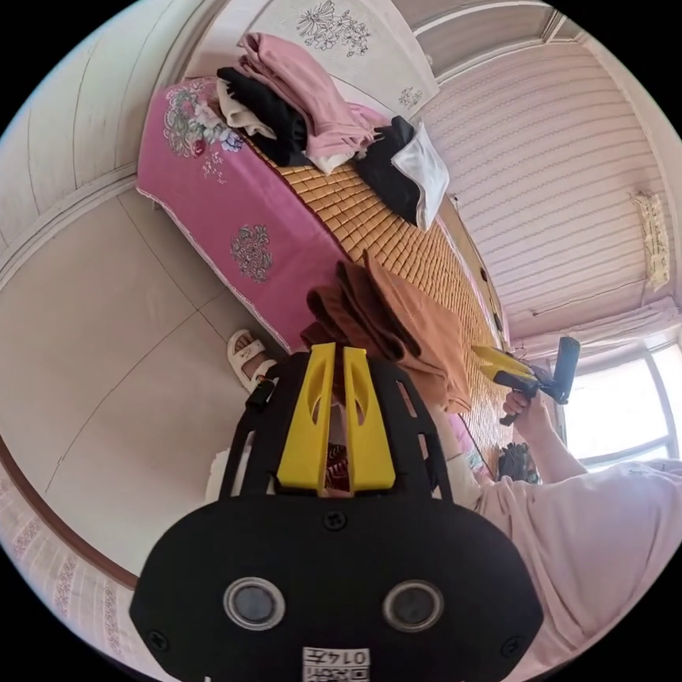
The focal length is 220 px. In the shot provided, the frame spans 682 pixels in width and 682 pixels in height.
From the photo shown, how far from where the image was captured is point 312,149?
0.295 m

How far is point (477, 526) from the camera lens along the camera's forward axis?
41 mm

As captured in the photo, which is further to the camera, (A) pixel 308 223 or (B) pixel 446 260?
(B) pixel 446 260

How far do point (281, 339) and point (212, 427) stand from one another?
1.138 ft

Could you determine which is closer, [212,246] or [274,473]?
[274,473]

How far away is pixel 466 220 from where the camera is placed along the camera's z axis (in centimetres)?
164.1

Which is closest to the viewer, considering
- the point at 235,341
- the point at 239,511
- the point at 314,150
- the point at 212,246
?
the point at 239,511

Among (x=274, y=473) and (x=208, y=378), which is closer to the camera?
(x=274, y=473)

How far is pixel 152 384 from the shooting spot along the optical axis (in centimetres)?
48.8

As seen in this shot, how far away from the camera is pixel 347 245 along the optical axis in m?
0.390

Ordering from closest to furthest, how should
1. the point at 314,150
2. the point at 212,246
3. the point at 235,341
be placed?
the point at 314,150 < the point at 212,246 < the point at 235,341

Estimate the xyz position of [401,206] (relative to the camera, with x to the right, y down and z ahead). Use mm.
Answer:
(166, -369, 536)

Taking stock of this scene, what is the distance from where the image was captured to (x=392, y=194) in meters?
0.511

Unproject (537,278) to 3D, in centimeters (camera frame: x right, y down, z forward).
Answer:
(194.9, -62.8, 165.3)

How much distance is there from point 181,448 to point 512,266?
8.683ft

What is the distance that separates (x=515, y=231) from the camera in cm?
149.3

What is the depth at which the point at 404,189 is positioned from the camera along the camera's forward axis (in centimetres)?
47.6

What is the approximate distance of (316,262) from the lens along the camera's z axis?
0.382m

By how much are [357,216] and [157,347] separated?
0.642 meters

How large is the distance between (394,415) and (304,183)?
43.5cm

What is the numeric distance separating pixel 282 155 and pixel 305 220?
0.434 feet

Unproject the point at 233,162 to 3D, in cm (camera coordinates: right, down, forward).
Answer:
(-19.5, -32.2, 29.9)

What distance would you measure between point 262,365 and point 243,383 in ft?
0.305
